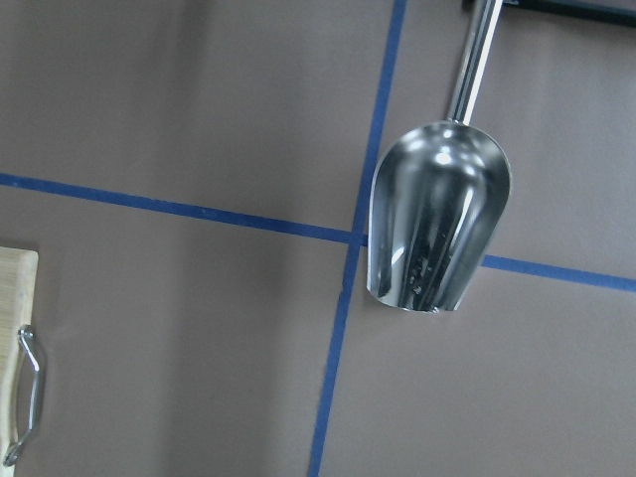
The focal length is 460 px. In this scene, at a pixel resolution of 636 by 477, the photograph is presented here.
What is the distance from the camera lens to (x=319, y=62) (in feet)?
1.214

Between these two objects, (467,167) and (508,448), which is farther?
(508,448)

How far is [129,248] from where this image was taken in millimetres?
382

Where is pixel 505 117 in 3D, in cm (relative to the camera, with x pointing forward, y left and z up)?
(36.4, -14.7, 9.5)

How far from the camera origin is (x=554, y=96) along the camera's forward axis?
1.185 ft

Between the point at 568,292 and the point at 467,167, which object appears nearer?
the point at 467,167

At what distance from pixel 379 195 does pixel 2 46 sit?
1.109ft

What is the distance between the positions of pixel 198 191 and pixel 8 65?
0.193 metres

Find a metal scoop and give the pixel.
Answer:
(437, 214)

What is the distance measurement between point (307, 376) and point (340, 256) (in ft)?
0.334

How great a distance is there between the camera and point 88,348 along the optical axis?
38.6 centimetres

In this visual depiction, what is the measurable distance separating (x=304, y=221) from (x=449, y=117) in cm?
13.6

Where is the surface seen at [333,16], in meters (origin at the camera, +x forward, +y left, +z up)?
(0.369, -0.011, 0.177)

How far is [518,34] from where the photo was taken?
0.361 m

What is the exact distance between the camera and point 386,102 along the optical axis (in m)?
0.368

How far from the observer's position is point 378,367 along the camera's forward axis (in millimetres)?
375

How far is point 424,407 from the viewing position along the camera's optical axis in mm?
374
